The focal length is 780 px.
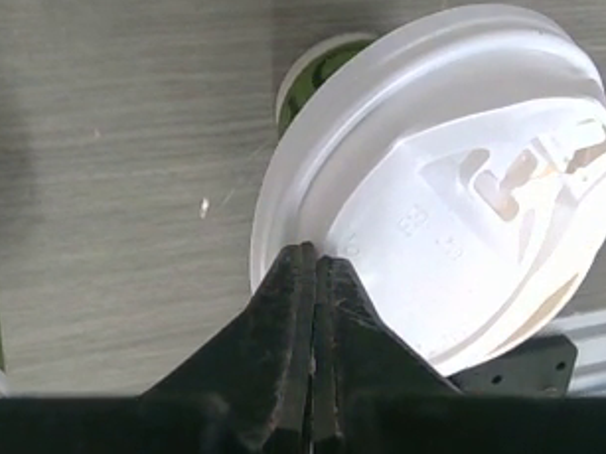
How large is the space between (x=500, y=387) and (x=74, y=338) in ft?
0.735

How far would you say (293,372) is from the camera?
90 mm

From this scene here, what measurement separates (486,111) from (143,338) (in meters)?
0.236

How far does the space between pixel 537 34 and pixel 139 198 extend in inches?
7.59

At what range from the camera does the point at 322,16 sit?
0.939 feet

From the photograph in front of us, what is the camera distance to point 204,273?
0.332 metres

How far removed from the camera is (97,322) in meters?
0.330

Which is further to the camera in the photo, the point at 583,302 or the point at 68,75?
the point at 583,302

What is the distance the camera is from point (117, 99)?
28.1 centimetres

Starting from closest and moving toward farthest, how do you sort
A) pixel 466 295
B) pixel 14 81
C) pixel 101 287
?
pixel 466 295 < pixel 14 81 < pixel 101 287

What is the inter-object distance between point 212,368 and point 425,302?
81 millimetres

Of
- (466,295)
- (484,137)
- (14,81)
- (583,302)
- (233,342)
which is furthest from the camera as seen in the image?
(583,302)

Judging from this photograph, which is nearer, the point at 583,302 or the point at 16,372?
the point at 16,372

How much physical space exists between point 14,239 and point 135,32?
0.094 m

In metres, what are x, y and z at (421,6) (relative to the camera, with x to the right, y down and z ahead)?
(0.046, -0.086, 0.296)

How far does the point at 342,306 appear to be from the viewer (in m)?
0.113

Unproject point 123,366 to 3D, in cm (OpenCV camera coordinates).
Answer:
(-7.9, 6.1, 34.6)

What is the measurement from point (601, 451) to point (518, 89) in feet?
0.392

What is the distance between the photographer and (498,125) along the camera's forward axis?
0.144 metres

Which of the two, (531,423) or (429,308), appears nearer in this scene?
(531,423)

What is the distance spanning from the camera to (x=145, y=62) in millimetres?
276

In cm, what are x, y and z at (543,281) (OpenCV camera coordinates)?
(5.5, 1.2, 17.5)

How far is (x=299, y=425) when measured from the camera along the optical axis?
7.5 cm
